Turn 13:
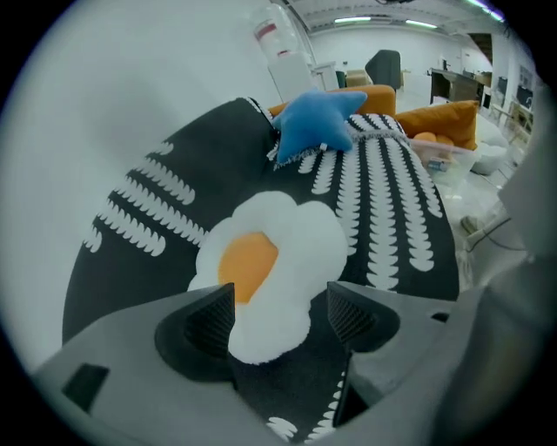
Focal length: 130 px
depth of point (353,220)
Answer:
21.6 cm
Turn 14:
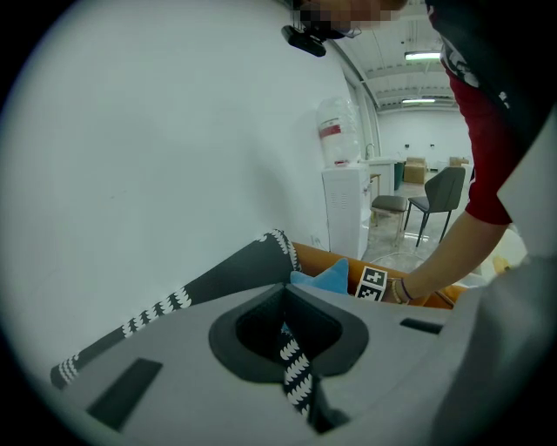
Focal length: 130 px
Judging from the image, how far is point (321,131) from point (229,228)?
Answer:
86.6 cm
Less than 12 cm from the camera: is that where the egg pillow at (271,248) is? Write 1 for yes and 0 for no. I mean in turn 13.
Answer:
0
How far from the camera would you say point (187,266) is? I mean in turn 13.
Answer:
25.2 cm
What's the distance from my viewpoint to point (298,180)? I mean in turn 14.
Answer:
73.8 cm
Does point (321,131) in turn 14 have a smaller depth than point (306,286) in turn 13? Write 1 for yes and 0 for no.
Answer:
0
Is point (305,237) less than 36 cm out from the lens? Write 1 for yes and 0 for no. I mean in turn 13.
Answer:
1
